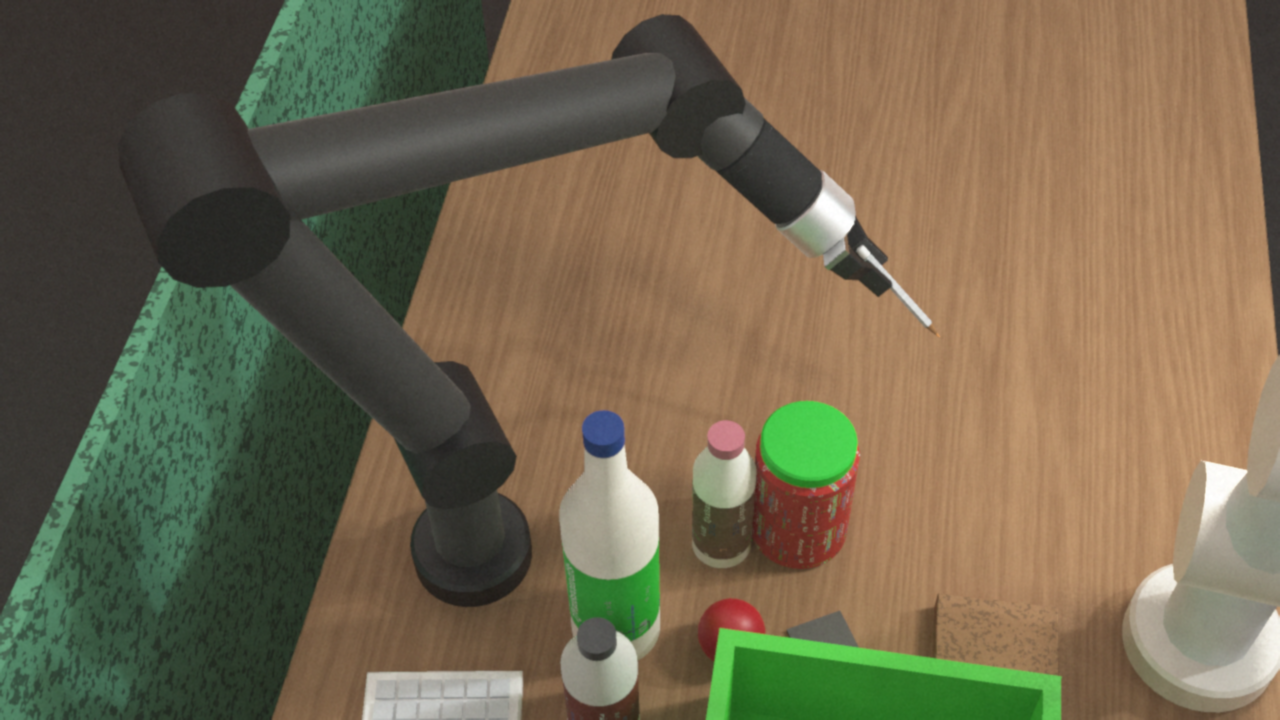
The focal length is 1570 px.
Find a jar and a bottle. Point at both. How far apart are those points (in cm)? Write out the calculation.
Jar: at (804, 484), depth ~ 126.9 cm
Bottle: at (611, 539), depth ~ 117.0 cm
Gap in the image plane ~ 15.8 cm
Depth gap = 126.9 - 117.0 = 9.9 cm
Total distance = sqrt(gap in the image plane**2 + depth gap**2) = sqrt(15.8**2 + 9.9**2) = 18.6 cm
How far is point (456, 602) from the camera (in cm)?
135.3
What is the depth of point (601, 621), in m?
1.185
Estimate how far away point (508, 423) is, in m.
1.478
